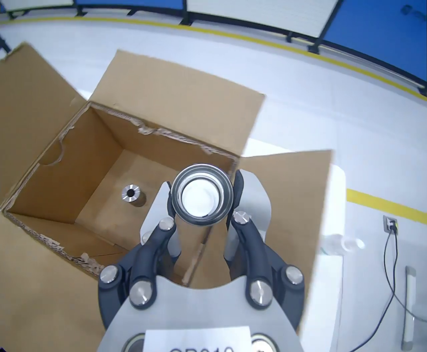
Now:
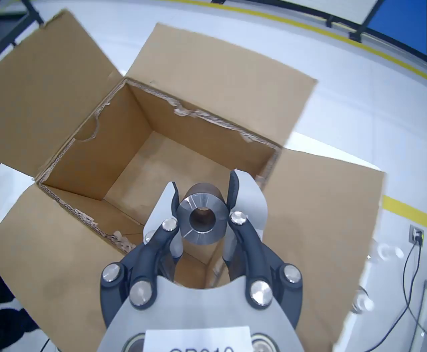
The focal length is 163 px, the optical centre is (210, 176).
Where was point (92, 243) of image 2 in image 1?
[58, 267]
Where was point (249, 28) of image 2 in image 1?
[216, 46]
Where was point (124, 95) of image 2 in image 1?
[89, 117]
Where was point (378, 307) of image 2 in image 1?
[361, 299]
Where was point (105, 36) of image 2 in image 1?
[75, 57]
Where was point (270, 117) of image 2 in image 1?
[226, 130]
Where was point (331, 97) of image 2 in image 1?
[296, 105]
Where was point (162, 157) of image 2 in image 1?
[133, 174]
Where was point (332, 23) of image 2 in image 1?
[292, 38]
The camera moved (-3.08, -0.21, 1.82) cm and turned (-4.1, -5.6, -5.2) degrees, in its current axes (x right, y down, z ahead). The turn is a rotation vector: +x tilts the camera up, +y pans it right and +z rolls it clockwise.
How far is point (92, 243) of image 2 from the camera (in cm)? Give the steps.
In image 1: (58, 267)
Lens distortion: too large to triangulate
Depth by eye ≈ 19.6 cm
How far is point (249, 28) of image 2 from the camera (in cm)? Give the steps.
In image 1: (216, 46)
Lens distortion: too large to triangulate
Depth by eye ≈ 151.3 cm
